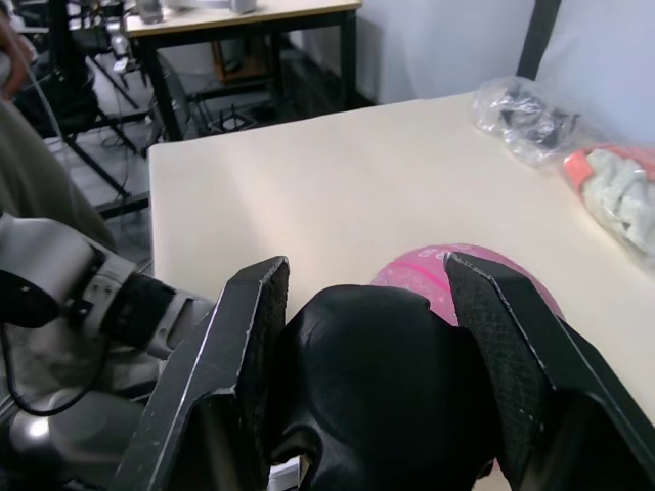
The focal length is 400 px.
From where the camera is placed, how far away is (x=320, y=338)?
74mm

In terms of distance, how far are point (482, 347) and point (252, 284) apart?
46 mm

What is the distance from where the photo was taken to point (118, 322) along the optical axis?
32.0 cm

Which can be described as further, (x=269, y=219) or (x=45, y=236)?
(x=269, y=219)

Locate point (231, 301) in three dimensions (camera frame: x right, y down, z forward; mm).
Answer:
(-16, 10, 71)

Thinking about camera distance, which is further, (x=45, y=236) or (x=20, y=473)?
(x=20, y=473)

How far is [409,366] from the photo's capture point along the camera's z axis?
0.070m

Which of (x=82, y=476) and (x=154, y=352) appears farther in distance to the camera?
(x=82, y=476)

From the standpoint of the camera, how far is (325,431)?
0.202 ft

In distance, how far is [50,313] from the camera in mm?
309

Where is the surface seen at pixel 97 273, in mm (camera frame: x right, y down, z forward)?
(-179, 23, 322)

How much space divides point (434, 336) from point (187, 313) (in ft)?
0.964

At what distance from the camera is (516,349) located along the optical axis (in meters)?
0.063

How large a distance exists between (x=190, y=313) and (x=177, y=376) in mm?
293

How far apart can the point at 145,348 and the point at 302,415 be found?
11.71 inches

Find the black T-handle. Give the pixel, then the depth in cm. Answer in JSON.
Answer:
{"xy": [381, 384], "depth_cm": 6.6}

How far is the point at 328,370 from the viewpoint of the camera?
0.068 metres

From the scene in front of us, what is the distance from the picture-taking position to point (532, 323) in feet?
0.206
